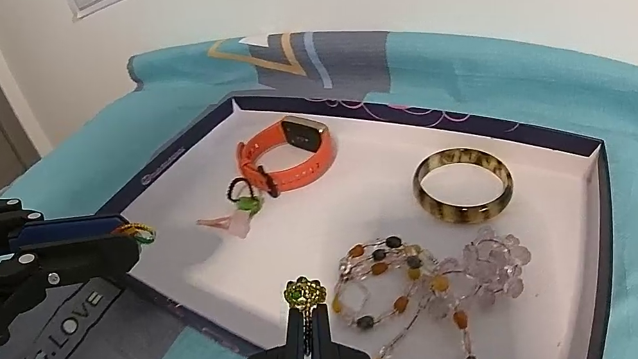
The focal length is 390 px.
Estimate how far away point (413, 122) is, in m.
0.258
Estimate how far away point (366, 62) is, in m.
0.356
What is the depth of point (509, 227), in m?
0.197
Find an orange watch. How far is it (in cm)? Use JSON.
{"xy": [305, 133], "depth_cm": 28.1}
